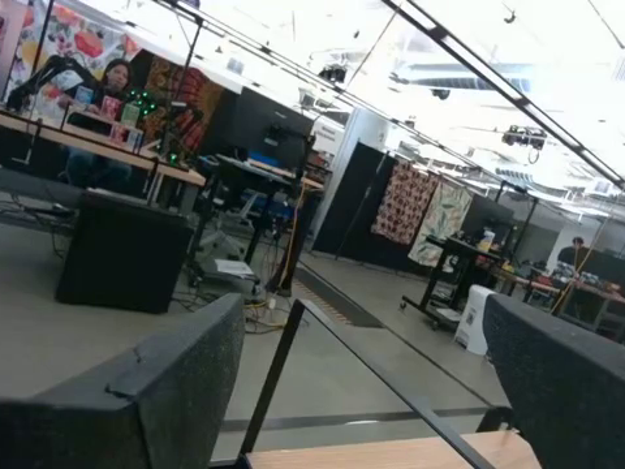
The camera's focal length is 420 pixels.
Comparing the surface at 99,47 and the surface at 603,141, the more distant object is the surface at 603,141.
The straight-line distance between the surface at 603,141 and the surface at 99,47 is 460 cm.
From the viewpoint of this photo, the surface at 343,56 is 468 cm away.
Measured from the camera, the surface at 304,379 is 223 cm away.
When the surface at 206,48 and the surface at 24,186 are compared by distance to the camera, the closer is the surface at 24,186.
From the viewpoint of this photo, the surface at 340,262 is 500 cm away.
The vector from the surface at 340,262 to the surface at 24,186 has a length of 343 cm.
